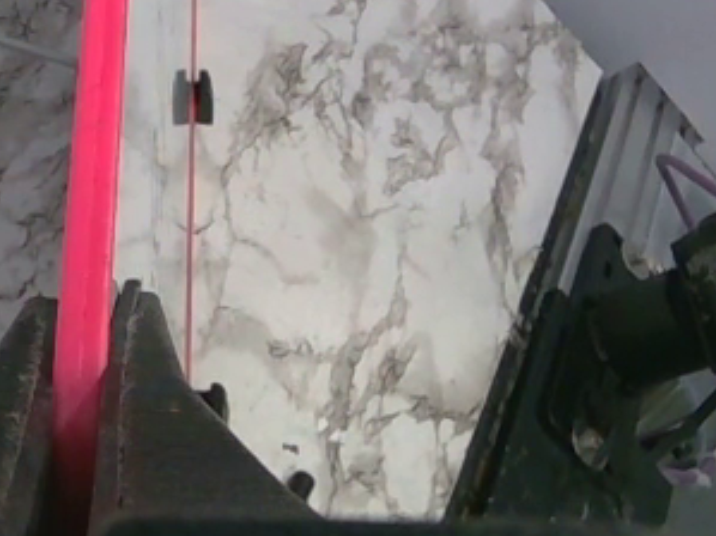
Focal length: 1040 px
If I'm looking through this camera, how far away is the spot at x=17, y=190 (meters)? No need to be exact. 0.42 m
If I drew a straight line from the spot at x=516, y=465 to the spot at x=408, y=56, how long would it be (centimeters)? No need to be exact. 27 cm
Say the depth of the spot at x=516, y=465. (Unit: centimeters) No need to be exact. 59 cm
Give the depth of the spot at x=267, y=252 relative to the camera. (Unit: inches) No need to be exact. 21 in
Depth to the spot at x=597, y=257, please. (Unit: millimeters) 739 mm
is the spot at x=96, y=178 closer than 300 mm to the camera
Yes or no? yes
